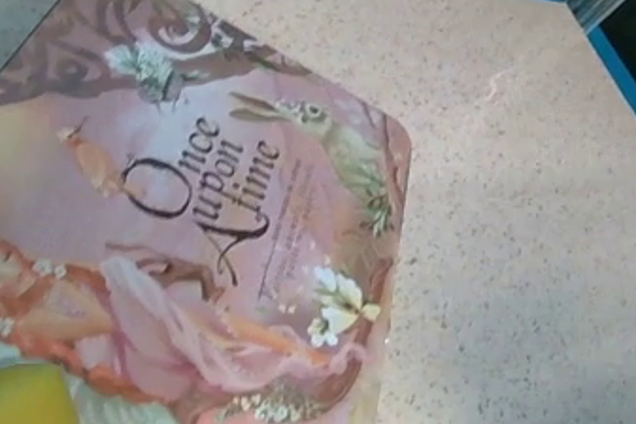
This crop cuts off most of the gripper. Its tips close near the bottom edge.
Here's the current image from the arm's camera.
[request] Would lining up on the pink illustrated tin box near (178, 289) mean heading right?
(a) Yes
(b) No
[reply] b
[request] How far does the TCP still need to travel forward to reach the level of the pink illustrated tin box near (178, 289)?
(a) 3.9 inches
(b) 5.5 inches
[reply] b
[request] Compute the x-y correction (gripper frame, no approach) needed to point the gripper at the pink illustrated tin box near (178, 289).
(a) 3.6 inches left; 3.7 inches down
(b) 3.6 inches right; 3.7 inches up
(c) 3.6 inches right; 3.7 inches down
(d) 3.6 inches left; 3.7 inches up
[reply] a
